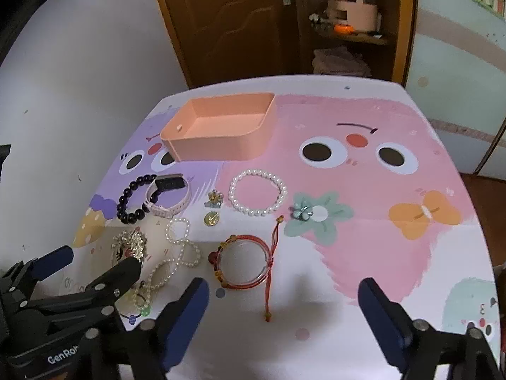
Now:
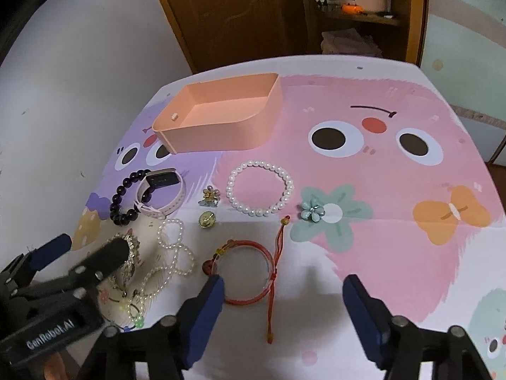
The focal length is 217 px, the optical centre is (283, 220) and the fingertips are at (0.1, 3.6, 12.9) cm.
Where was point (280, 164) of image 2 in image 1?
[275, 173]
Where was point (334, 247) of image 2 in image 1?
[321, 241]
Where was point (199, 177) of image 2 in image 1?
[203, 182]
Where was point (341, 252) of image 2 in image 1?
[328, 245]
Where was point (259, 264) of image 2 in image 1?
[258, 254]
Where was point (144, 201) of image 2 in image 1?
[153, 202]
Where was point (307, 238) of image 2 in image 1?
[298, 234]
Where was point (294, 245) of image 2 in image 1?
[288, 239]
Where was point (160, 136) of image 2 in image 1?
[167, 144]
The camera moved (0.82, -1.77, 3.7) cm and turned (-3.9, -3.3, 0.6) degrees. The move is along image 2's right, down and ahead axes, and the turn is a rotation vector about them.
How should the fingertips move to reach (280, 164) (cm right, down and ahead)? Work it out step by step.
In image 1: (275, 173)
Lens distortion: small
With the camera's turn undone = (275, 173) rotated by (3.9, 3.3, -0.6) degrees = (287, 157)
Parallax in x = 287 - 280 = 7 px, too small to triangulate
Depth by eye ≈ 23.6 cm
Right of the camera = (x - centre x) · depth / focal length = (280 - 283) · 23.6 / 217 = -0.3 cm
Down from the camera = (y - centre y) · depth / focal length = (164 - 220) · 23.6 / 217 = -6.1 cm
From the fingertips = (right, down, depth) - fingertips = (-0.3, -6.1, 23.6) - (0.1, 3.6, 12.9) = (-0.4, -9.7, 10.7) cm
Would the fingertips close on that exact spot? no
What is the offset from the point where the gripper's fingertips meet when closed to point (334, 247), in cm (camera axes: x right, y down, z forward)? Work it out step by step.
In image 1: (321, 241)
Lens distortion: small
With the camera's turn undone = (321, 241) rotated by (3.9, 3.3, -0.6) degrees = (334, 226)
Parallax in y = 226 - 247 = -21 px
Pixels from centre = 226 - 220 = 6 px
Depth = (focal length · move down - pixels from centre · move ahead) / parallax = (217 · (-1.77) - 6 · 3.7) / (-21) = (-384.09 - 22.2) / (-21) = -406.29 / (-21) = 19.3 cm
Right of the camera = (x - centre x) · depth / focal length = (334 - 283) · 19.3 / 217 = 4.5 cm
Down from the camera = (y - centre y) · depth / focal length = (247 - 220) · 19.3 / 217 = 2.4 cm
From the fingertips = (right, down, depth) - fingertips = (4.5, 2.4, 19.3) - (0.1, 3.6, 12.9) = (4.4, -1.2, 6.4) cm
Would the fingertips close on that exact spot? no
